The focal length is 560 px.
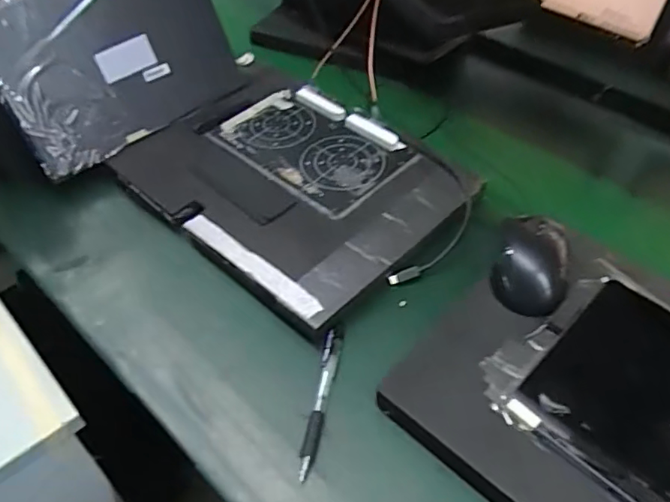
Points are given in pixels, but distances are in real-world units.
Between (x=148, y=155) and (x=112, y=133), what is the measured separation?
0.04m

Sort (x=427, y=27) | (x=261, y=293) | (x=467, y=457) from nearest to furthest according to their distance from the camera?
(x=467, y=457)
(x=261, y=293)
(x=427, y=27)

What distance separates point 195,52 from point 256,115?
0.12 meters

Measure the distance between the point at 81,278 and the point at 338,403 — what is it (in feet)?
0.91

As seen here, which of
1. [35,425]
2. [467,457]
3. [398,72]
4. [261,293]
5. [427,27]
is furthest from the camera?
[398,72]

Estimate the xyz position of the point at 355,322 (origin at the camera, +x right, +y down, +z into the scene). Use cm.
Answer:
(1.8, 6.3, 48.8)

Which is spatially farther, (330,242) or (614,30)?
(614,30)

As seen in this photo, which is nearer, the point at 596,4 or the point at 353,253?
the point at 353,253

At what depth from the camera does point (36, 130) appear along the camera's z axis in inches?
21.42

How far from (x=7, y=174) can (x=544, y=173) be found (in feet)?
2.03

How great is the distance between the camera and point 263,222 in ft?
1.78

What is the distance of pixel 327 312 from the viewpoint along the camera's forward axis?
481 mm

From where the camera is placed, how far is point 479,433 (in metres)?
0.40

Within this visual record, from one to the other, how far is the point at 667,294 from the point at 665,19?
1.287 ft

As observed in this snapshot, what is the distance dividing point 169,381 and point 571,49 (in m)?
0.78

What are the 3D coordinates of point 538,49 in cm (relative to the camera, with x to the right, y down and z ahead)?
(32.1, -31.9, 88.3)

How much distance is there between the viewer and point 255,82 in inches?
28.04

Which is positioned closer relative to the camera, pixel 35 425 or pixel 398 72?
pixel 35 425

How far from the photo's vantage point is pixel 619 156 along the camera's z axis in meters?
0.75

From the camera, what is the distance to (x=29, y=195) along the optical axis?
59.2cm

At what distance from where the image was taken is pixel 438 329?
48.9cm

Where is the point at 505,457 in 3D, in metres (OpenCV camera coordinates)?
(0.121, 0.146, 0.396)

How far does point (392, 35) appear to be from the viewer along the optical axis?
0.70 m
